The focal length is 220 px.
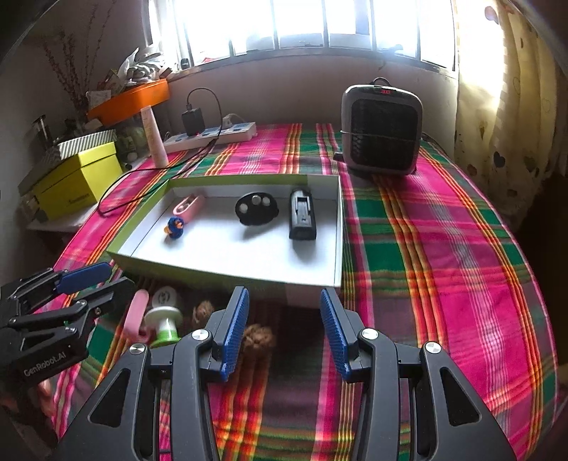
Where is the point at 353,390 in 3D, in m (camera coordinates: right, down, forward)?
(0.048, 0.103, 0.116)

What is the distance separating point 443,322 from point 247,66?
0.696m

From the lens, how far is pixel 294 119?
568mm

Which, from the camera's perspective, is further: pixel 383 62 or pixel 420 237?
pixel 383 62

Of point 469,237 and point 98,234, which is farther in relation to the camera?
point 98,234

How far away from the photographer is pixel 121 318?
0.167 meters

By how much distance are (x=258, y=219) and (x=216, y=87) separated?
0.554m

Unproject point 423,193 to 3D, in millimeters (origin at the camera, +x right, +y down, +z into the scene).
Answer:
(201, -63, 260)

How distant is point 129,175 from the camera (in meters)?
0.426

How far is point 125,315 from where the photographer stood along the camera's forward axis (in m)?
0.169

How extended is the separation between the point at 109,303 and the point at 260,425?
0.419ft

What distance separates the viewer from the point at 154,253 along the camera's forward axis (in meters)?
0.224

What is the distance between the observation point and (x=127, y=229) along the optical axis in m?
0.216

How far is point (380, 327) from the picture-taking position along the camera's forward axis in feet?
0.480

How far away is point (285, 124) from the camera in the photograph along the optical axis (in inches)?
20.39

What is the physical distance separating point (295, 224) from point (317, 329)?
98 millimetres

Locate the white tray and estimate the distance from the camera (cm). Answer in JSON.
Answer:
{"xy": [227, 261], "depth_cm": 20.7}

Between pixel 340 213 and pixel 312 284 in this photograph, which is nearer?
pixel 312 284
